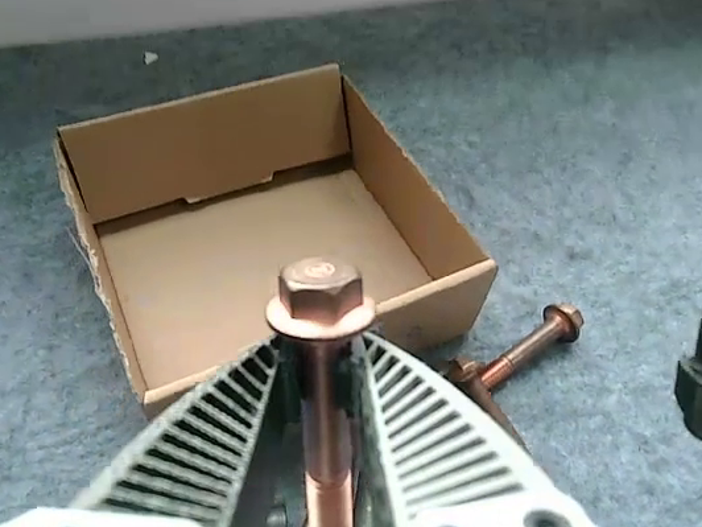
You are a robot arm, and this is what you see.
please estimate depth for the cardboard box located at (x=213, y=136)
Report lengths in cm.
31.2 cm

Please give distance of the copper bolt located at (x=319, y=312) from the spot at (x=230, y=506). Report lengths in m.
0.043 m

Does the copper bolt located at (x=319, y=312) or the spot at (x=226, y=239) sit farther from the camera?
the spot at (x=226, y=239)

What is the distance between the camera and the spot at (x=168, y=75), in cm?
40.0 cm

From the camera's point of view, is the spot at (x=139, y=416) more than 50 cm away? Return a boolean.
false

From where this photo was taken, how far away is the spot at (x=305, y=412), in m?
0.126 m

